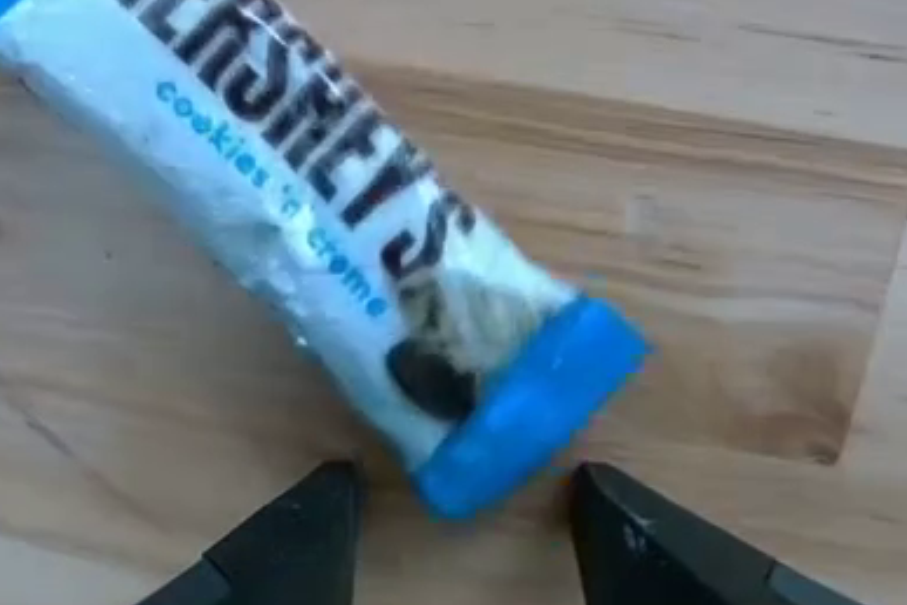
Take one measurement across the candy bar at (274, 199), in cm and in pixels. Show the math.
Physical size ≈ 2.6 cm
Opposite edges: (219, 259), (370, 99)
Size in the image = √((370 − 219)² + (259 − 99)²) = 220 px
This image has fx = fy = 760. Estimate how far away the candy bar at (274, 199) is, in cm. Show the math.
Depth = focal length × physical size / size in the image = 760 × 2.6 / 220 = 9.0 cm
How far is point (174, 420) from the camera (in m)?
0.11
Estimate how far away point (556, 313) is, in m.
0.09
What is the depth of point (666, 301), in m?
0.10
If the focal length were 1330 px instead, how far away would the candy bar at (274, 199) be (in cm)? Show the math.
Depth = focal length × physical size / size in the image = 1330 × 2.6 / 220 = 15.7 cm
